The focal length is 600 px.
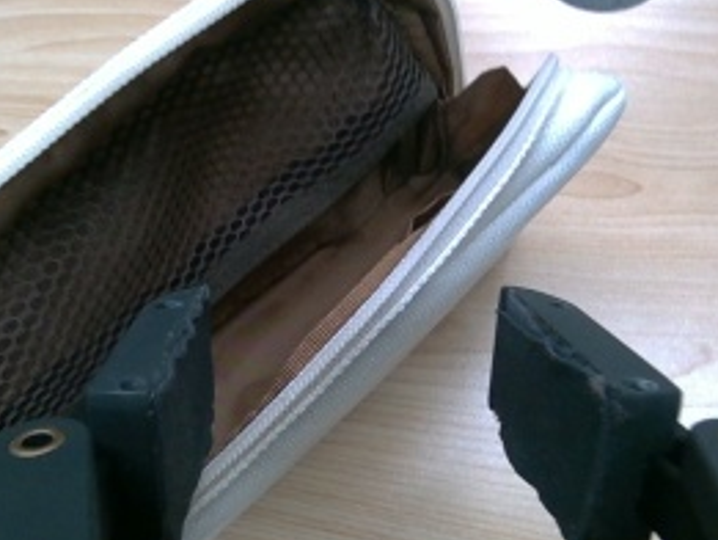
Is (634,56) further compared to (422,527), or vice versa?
(634,56)

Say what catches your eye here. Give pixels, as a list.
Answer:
- open white pencil case (133, 227)

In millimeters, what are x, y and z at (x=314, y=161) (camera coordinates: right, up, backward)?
(-12, 30, -166)

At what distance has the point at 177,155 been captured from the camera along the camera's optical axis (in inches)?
5.75

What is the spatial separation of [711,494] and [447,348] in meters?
0.140

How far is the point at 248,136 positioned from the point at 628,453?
11.8cm

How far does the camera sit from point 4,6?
28.8cm

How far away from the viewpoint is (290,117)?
0.160m

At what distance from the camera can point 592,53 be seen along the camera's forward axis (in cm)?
24.7

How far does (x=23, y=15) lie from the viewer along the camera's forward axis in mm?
285

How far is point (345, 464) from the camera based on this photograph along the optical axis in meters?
0.192

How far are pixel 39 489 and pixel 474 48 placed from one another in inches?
9.41

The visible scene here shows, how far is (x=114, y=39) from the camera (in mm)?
273

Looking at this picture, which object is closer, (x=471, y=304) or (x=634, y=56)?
(x=471, y=304)

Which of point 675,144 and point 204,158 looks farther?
point 675,144

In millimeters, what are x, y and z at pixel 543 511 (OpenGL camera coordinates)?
(55, -73, -183)

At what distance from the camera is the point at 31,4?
28.7 centimetres

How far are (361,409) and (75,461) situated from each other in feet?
0.467
